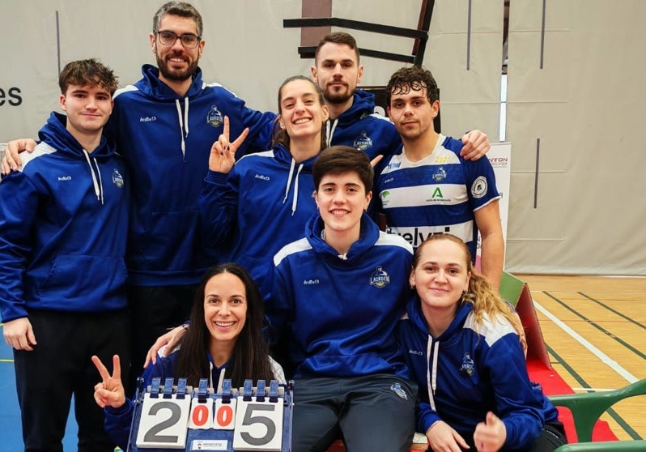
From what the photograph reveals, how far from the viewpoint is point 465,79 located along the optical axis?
1094 centimetres

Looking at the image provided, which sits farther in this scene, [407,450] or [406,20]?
[406,20]

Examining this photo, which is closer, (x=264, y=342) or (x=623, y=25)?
(x=264, y=342)

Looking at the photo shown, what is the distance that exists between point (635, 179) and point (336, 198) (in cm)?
1009

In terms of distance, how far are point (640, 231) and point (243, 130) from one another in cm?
983

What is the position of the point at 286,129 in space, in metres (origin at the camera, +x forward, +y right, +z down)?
(2.94, -0.18, -0.46)

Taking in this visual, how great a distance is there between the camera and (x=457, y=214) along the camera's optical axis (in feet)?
10.3

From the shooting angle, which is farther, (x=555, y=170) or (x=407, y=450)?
(x=555, y=170)

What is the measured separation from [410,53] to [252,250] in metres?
8.63

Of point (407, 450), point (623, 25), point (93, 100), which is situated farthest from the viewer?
point (623, 25)

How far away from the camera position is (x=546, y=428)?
2458mm

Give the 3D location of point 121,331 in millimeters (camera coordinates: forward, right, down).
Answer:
(2908, -982, 516)

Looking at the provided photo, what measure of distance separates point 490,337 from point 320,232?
2.67 ft

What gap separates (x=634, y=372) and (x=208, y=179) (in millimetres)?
4570

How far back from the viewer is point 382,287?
8.32 ft

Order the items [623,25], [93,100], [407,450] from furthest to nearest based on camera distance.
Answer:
[623,25] → [93,100] → [407,450]

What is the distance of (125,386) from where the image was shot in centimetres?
318

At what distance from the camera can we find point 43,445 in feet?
8.94

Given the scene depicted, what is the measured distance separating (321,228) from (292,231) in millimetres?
224

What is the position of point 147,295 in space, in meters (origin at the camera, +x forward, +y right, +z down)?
(3.05, -0.89, 0.35)

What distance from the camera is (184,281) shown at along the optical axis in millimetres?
3107

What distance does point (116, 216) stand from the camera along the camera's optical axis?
2.90m

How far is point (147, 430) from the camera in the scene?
1933 mm
